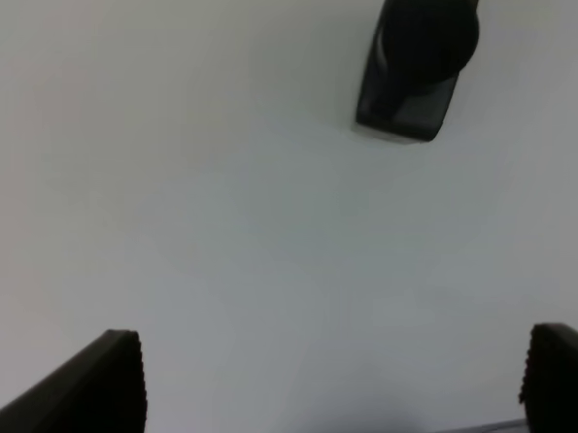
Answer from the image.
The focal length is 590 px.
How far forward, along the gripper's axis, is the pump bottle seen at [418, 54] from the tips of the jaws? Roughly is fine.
10 centimeters.

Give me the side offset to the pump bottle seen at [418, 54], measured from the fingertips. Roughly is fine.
Right 3 centimeters.

